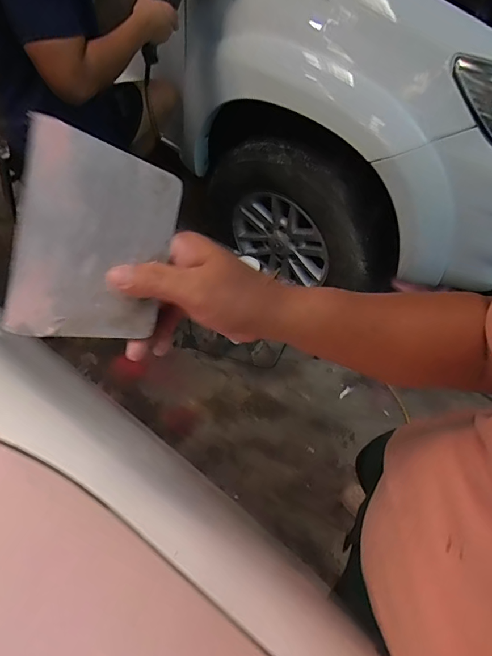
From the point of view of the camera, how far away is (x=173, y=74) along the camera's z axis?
142.0 centimetres

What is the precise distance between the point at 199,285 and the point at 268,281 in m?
0.057

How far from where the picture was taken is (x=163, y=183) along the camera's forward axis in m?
0.283

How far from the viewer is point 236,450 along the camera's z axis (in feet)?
5.295

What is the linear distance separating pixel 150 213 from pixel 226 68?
49.39 inches

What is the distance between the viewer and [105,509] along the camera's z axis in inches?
15.21

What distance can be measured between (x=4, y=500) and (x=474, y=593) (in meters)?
0.372

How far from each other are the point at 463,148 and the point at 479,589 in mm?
1173

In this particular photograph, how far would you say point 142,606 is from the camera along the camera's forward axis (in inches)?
14.10

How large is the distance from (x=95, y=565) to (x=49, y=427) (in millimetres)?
134

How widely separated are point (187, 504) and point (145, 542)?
0.405 feet

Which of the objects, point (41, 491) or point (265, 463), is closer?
point (41, 491)

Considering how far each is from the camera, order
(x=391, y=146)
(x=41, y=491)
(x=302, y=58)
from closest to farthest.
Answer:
(x=41, y=491) < (x=391, y=146) < (x=302, y=58)

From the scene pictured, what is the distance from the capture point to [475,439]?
370 millimetres

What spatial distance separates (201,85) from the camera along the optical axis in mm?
1425

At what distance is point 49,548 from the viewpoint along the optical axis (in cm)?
35.9

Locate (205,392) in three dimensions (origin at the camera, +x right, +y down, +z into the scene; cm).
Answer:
(-16.3, 25.9, 171.2)

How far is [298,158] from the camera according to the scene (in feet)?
4.844

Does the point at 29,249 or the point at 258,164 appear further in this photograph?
the point at 258,164

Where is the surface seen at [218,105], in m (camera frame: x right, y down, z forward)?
(-0.097, -0.785, 1.458)

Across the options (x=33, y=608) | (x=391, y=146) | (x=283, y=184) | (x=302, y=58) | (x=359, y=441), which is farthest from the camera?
(x=359, y=441)

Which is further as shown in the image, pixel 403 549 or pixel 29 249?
pixel 403 549

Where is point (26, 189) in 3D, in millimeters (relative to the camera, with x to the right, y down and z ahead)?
(-144, -92, 279)
